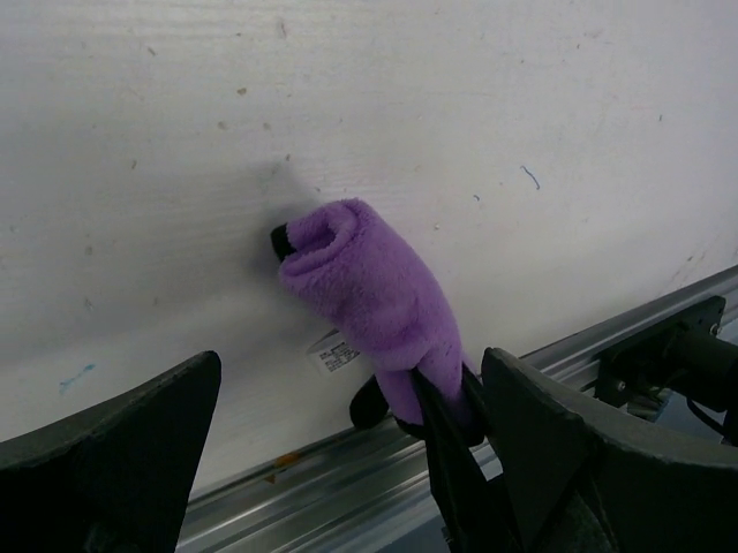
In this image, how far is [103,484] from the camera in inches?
3.20

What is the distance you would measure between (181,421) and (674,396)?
55.8cm

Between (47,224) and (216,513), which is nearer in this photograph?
(47,224)

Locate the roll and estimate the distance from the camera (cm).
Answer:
[369, 288], 17.4 cm

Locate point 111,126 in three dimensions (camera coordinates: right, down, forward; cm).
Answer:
(-9.4, -5.5, 15.8)

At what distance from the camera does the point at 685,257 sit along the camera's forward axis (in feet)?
1.386

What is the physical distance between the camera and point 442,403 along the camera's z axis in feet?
0.696

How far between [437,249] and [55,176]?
0.587 ft

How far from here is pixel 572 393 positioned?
10.2 cm

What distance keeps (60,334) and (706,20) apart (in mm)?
435

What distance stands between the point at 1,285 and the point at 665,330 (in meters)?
0.486

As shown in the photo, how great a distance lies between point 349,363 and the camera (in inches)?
9.87

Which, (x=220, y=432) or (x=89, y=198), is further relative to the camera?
(x=220, y=432)

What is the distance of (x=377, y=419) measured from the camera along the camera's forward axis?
27.5cm

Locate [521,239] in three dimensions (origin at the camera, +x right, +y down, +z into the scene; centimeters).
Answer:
(9.4, -2.7, 29.1)

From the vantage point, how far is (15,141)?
5.73 inches

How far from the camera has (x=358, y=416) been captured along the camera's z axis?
0.266 meters

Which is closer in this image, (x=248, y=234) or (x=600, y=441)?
(x=600, y=441)
